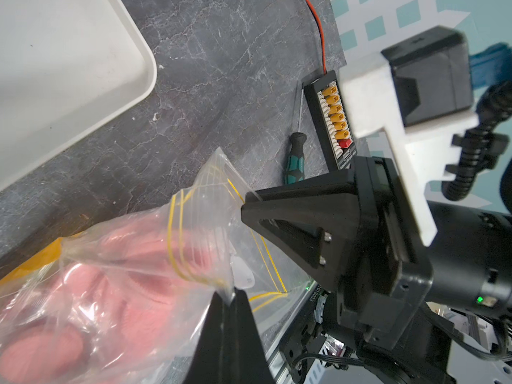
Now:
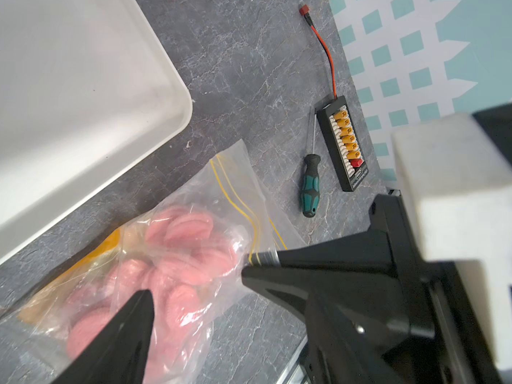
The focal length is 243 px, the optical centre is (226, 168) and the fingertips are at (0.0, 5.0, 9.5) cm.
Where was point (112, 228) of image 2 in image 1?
[62, 212]
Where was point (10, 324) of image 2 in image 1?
out of view
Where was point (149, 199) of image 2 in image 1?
[107, 178]
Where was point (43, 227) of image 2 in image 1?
out of view
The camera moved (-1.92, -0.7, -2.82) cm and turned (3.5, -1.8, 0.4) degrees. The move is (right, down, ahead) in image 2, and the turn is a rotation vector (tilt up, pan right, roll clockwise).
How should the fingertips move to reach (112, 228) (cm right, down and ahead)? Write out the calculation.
Same point in image 1: (62, 212)
Lens distortion: small
With the camera's turn undone = (62, 212) rotated by (-3.5, 1.8, -0.4) degrees = (71, 228)
Disparity in x = 71 − 112 = -41 px
Pixels from centre = 71 − 226 = -155 px
Depth = (focal length × move right − pixels from centre × move ahead) / disparity = (243 × (-1.92) − (-155) × (-2.82)) / (-41) = (-466.56 − 437.1) / (-41) = -903.66 / (-41) = 22.0 cm
Right of the camera ≈ -10.3 cm
Down from the camera ≈ 5.1 cm
From the fingertips = (right, down, depth) − fingertips = (-10.3, 5.1, 22.0) − (0.0, 5.0, 9.5) = (-10.3, 0.1, 12.5) cm
Between the fingers? no
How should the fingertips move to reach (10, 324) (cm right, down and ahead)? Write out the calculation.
Same point in image 1: out of view, so can't triangulate
Depth ≈ 17.5 cm
Right of the camera ≈ -15.6 cm
Down from the camera ≈ 10.6 cm
From the fingertips = (right, down, depth) − fingertips = (-15.6, 10.6, 17.5) − (0.0, 5.0, 9.5) = (-15.6, 5.6, 8.0) cm
Between the fingers? no
